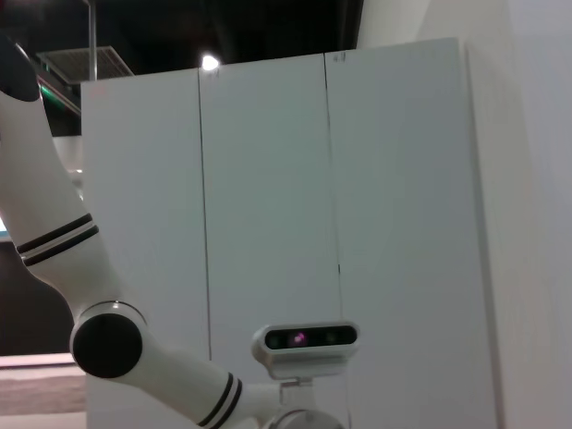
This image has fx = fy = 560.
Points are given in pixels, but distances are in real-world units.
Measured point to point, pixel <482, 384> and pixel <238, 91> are 0.90 metres apart.
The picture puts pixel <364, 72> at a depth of 1.38 metres.
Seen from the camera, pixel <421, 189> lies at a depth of 1.32 metres.
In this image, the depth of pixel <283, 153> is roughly 1.37 metres.
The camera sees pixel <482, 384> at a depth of 1.25 metres.
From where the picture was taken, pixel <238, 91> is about 1.41 metres away.
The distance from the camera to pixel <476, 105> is 1.25 metres.
